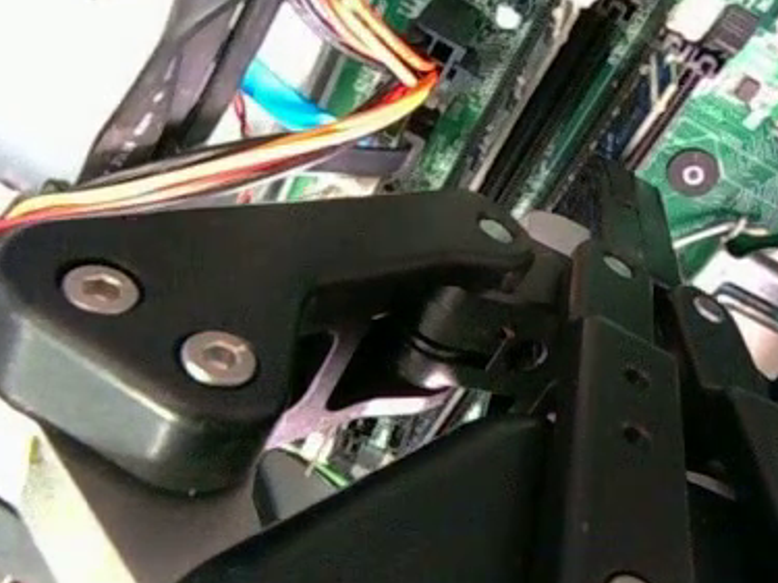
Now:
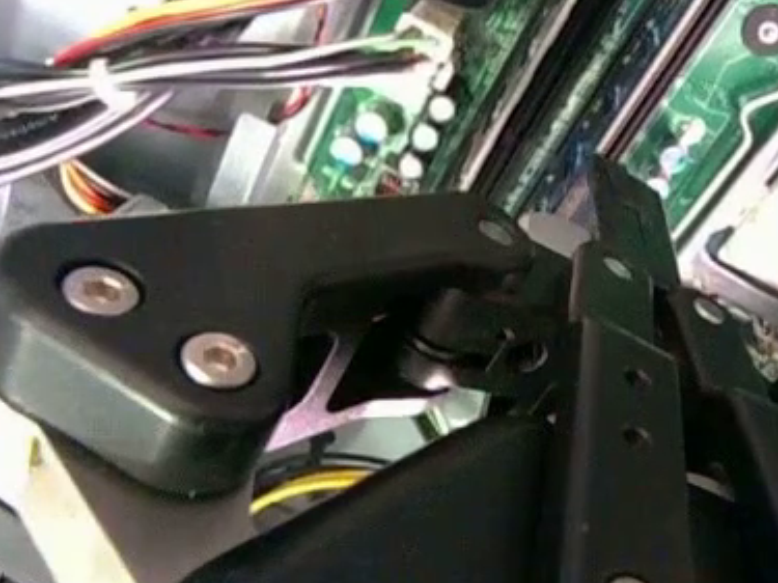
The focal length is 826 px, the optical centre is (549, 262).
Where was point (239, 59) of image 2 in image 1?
hidden
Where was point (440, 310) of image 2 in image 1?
moved
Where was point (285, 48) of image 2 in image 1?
hidden
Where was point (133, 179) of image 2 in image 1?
hidden
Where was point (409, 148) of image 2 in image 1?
hidden
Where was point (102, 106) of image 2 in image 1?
hidden
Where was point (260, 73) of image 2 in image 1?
hidden
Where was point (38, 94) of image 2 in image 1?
out of view
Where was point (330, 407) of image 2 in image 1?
on the gripper
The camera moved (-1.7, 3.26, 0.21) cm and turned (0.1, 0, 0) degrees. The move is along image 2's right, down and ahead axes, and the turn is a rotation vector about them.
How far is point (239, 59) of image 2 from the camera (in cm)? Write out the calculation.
Match in image 1: hidden, so can't triangulate
Depth ~ 14.7 cm
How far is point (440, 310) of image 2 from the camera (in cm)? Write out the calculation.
Match in image 1: it moved, so can't triangulate
Depth ~ 11.2 cm
